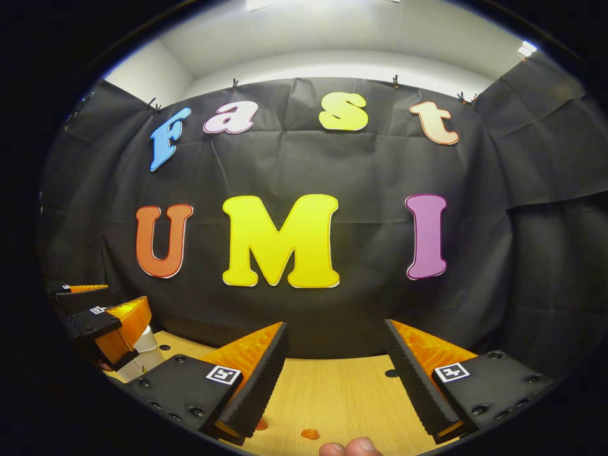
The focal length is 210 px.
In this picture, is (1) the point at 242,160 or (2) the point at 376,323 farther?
(1) the point at 242,160

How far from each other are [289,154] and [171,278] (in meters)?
0.633

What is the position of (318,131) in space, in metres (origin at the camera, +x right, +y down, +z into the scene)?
(0.037, -0.385, 0.637)

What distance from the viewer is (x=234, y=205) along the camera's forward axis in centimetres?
60.5

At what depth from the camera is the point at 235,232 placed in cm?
59.1

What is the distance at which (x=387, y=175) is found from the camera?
0.584 meters

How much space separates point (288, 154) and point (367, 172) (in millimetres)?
264

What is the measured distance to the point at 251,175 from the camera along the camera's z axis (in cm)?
62.0

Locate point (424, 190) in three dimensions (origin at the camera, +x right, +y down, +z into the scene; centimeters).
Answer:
(38.0, -14.0, 55.3)

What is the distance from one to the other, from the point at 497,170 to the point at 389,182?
578 millimetres

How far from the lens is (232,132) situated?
0.651 meters

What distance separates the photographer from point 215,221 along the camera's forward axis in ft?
1.982

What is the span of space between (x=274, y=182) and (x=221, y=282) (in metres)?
0.387

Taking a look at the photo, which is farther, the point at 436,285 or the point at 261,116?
the point at 261,116

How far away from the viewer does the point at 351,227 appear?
0.562m

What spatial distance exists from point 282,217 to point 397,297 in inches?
17.33

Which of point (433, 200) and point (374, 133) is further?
point (374, 133)

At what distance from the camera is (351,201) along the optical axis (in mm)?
577

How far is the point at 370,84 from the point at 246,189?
0.781 m

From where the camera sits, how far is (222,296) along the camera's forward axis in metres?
0.574

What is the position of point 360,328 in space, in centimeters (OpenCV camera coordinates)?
(16.5, 36.0, 54.7)
